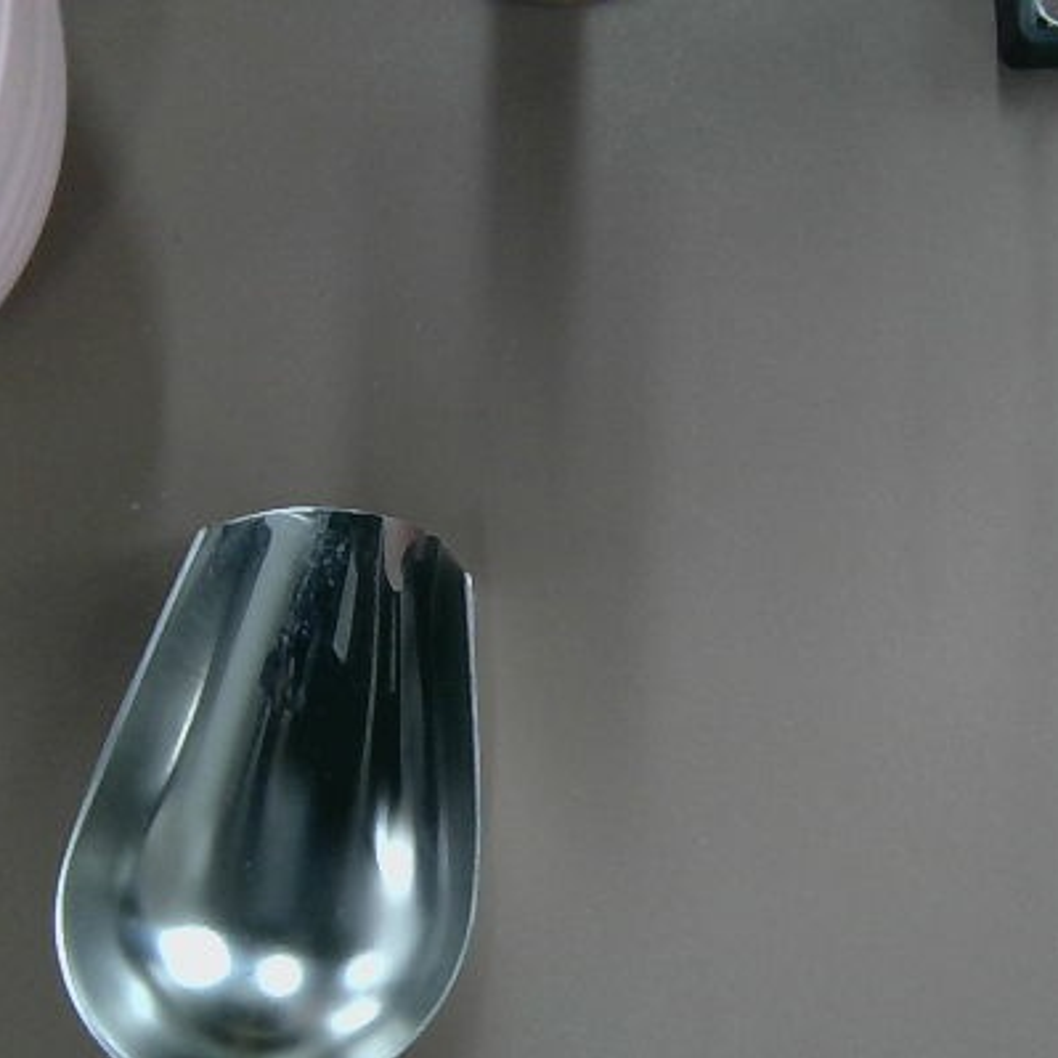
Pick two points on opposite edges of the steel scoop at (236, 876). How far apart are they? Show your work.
Real size ≈ 9.8 cm
Endpoints: (78, 819), (465, 959)
Size in the image = sqrt((465 - 78)^2 + (959 - 819)^2) = 412 px
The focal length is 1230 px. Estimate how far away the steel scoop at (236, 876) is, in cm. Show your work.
Distance from the camera = focal length * real size / size in the image = 1230 * 9.8 / 412 = 29.3 cm
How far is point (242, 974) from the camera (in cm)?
29.1
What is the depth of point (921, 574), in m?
0.341
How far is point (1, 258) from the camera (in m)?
0.267
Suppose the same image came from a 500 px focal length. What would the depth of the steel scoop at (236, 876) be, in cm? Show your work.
Distance from the camera = focal length * real size / size in the image = 500 * 9.8 / 412 = 11.9 cm
